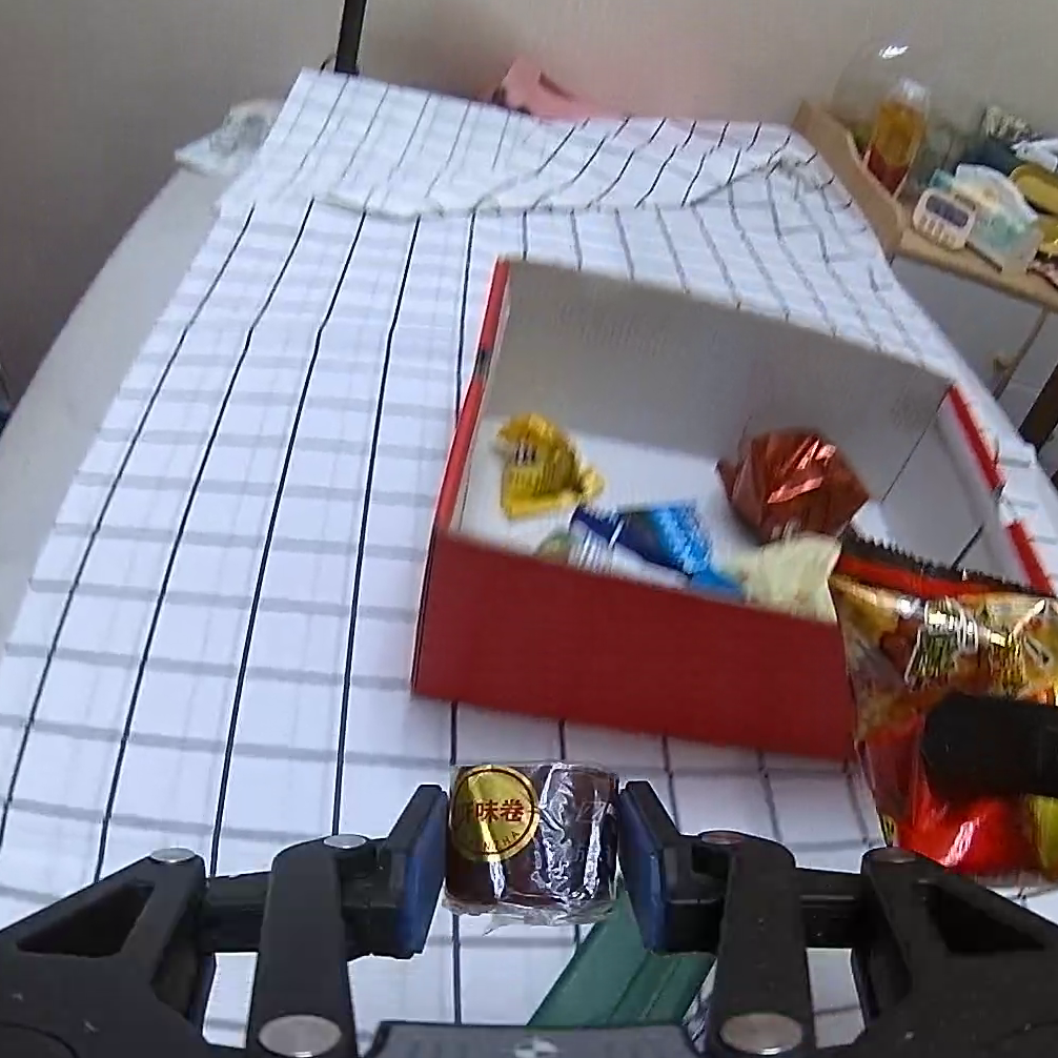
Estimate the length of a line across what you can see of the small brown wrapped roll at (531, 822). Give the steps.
Real size ≈ 3.0 cm
Opposite edges: (528, 920), (534, 763)
Size in pixels = √((534 − 528)² + (920 − 763)²) = 157 px
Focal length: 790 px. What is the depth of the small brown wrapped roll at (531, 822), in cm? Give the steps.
Distance from the camera = focal length × real size / size in pixels = 790 × 3.0 / 157 = 15.1 cm
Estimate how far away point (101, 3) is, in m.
0.686
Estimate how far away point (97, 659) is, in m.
0.323
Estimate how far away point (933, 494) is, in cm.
42.9
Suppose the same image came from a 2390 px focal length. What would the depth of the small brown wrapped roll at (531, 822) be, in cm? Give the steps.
Distance from the camera = focal length × real size / size in pixels = 2390 × 3.0 / 157 = 45.7 cm
